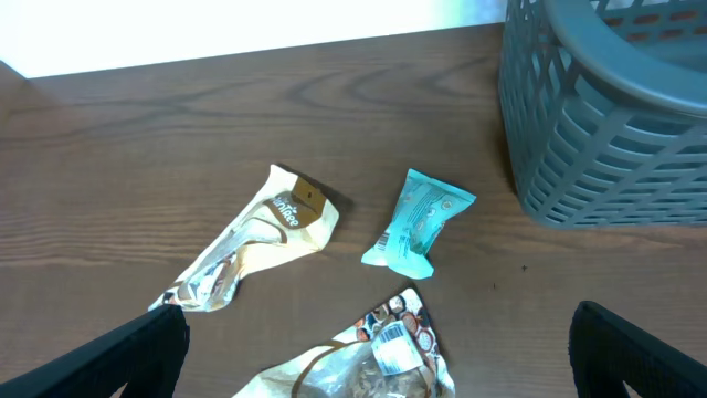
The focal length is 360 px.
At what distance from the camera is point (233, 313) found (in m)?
0.41

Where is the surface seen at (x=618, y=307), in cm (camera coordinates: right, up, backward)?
(26.3, -10.9, -35.6)

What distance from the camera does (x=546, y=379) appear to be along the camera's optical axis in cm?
34.1

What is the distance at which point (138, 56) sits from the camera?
60.2 cm

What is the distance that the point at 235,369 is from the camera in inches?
15.23

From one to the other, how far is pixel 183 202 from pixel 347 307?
0.27 meters

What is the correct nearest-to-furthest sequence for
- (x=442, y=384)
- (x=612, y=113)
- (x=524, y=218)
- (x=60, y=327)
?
(x=612, y=113) → (x=442, y=384) → (x=524, y=218) → (x=60, y=327)

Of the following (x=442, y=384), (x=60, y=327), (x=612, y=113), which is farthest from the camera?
(x=60, y=327)

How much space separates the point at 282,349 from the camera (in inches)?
15.28

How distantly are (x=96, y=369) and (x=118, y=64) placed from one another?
711 millimetres

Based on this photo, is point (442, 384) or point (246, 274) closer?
point (442, 384)

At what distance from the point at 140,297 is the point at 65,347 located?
10.2 centimetres

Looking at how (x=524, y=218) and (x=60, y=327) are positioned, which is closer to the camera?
(x=524, y=218)

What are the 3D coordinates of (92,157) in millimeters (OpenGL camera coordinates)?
(-405, 64, -544)

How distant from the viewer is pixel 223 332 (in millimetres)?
405

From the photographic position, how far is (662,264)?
1.201 ft

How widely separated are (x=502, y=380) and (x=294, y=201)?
0.29 metres

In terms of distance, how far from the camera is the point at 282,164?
48.6cm

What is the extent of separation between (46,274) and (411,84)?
556 millimetres

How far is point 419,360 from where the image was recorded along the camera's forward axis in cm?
33.8

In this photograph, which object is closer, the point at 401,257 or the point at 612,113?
the point at 612,113

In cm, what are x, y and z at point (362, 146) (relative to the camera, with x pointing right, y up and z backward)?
(0.9, 7.1, -47.8)

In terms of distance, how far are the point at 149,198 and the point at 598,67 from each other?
0.52 metres
